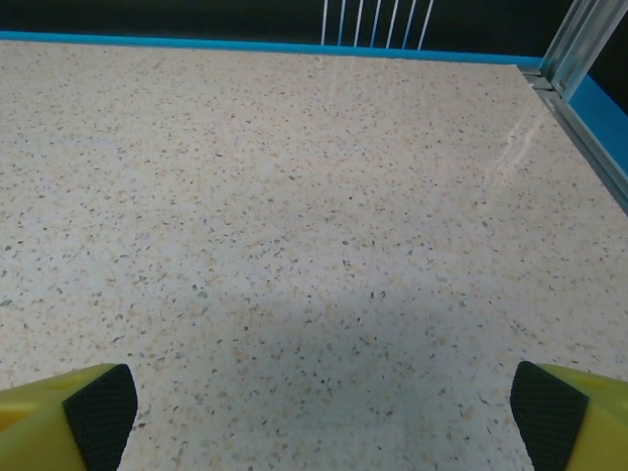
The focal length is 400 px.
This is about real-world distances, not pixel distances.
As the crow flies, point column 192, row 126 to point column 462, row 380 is 25.8 centimeters.
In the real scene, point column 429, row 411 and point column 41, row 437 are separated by 16.4 centimeters, point to point.
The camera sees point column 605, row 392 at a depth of 7.2 centimeters.
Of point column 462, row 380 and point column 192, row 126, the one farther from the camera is point column 192, row 126.
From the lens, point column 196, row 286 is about 21.9 centimeters away.
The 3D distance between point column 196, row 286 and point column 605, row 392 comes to 18.9 centimeters.
